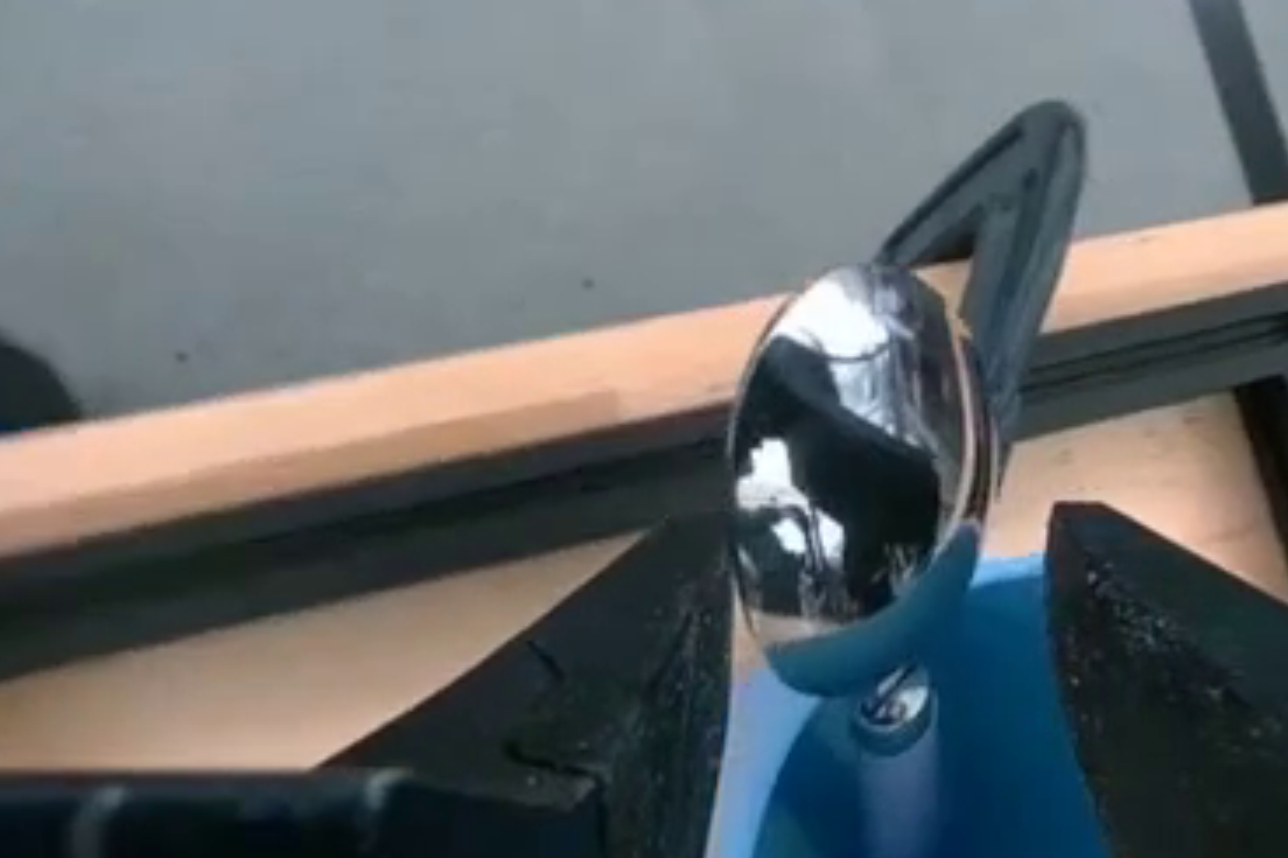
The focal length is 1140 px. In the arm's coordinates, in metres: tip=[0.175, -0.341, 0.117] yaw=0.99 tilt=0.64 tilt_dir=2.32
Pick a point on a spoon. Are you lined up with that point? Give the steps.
Spoon: at (859, 457)
Where the gripper would land if it went straight down: (905, 535)
Gap right in the picture: about -0.007 m
Gap up in the picture: about 0.006 m
Picture right, in the arm's axes = (cos(yaw), sin(yaw)) = (cos(0.99), sin(0.99)) = (0.549, 0.836)
Picture up, in the arm's axes = (-sin(yaw), cos(yaw)) = (-0.836, 0.549)
Move = gap right * picture right + gap up * picture up = -0.007 * (0.549, 0.836) + 0.006 * (-0.836, 0.549) = (-0.009, -0.003) m
New position = tip + move = (0.175, -0.341) + (-0.009, -0.003) = (0.166, -0.344) m
Length of the move = sqrt((-0.009)^2 + (-0.003)^2) = 0.009 m
Lined up (within 0.02 m)? 0.009 < 0.02, so yes
